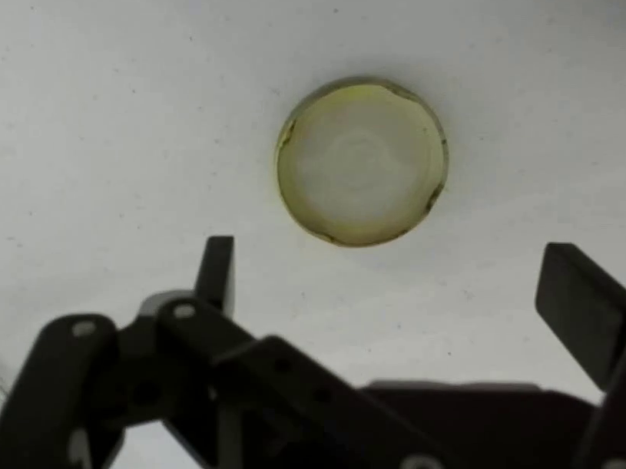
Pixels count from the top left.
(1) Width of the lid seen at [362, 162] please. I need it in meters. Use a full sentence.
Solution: The lid seen at [362, 162] is approximately 0.069 m in width.
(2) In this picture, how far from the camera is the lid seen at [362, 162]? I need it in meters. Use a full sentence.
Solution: The camera is separated from the lid seen at [362, 162] by 0.223 m.
